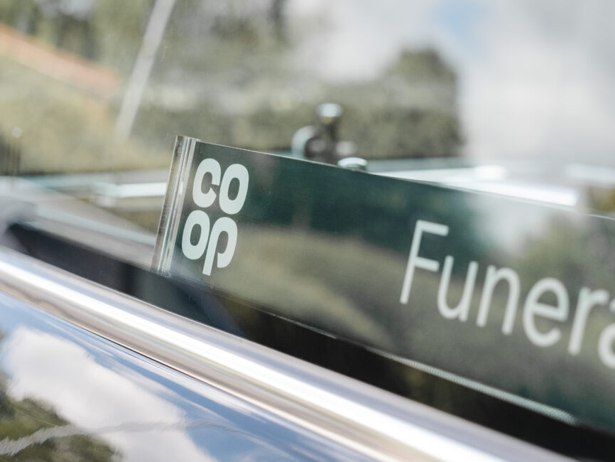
max dimension of the polished metal trim at [172, 202] - 13.0 centimeters
the polished metal trim at [172, 202] depth (from camera) - 112.4 centimeters
